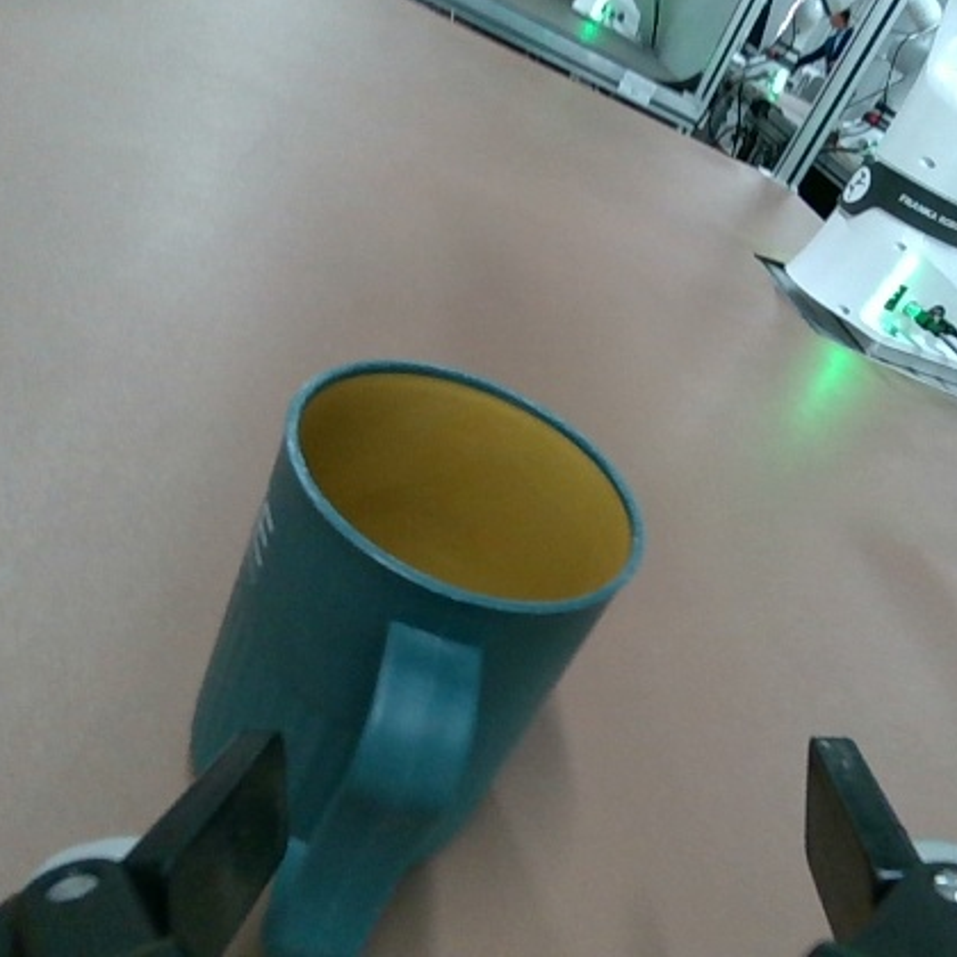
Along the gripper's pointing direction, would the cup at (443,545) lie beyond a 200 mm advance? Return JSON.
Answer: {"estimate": false}
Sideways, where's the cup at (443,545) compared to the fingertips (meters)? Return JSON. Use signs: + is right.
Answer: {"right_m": -0.032}
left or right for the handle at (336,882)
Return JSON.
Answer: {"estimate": "left"}
